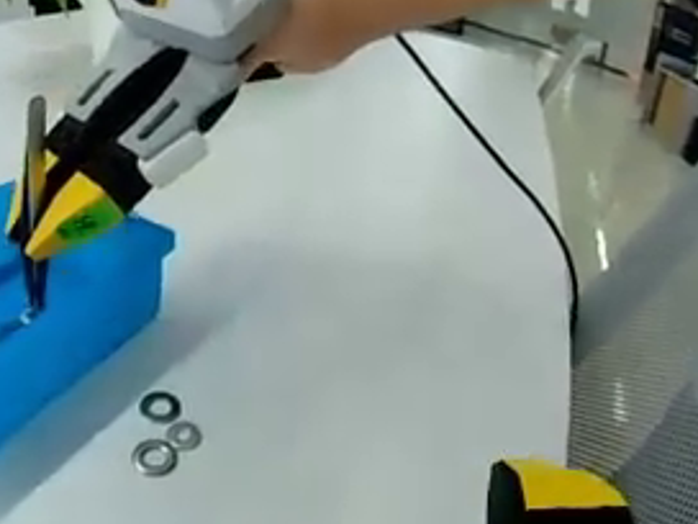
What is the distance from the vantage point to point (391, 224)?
44.8 centimetres

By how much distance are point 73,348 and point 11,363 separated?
4.1 cm

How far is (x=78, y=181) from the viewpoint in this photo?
21.8 cm

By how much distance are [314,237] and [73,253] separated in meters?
0.177

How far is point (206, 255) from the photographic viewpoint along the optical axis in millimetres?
354

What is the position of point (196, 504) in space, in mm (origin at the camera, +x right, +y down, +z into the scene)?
(-57, 100, 200)

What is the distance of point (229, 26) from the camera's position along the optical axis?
216mm

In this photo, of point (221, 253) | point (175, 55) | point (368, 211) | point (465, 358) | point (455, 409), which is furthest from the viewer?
point (368, 211)

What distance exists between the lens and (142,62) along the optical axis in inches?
9.66

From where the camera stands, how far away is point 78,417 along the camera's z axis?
0.715 feet

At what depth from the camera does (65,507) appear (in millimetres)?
178

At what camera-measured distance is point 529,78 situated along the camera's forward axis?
1.336 meters

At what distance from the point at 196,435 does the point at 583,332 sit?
30.4 centimetres

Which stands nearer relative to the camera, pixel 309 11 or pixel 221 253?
pixel 309 11

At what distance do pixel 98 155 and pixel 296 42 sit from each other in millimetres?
119

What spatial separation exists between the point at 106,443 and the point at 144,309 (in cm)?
8.3

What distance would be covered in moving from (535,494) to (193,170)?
42.4 centimetres

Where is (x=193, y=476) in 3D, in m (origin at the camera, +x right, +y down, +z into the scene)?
(-0.061, 0.092, 0.212)

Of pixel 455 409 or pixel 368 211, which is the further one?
pixel 368 211

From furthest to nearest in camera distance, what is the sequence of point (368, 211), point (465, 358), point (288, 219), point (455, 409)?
point (368, 211)
point (288, 219)
point (465, 358)
point (455, 409)

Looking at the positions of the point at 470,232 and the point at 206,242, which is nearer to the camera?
the point at 206,242

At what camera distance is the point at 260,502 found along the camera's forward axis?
21.0 centimetres

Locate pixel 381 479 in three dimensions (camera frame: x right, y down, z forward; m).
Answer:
(0.019, 0.098, 0.235)
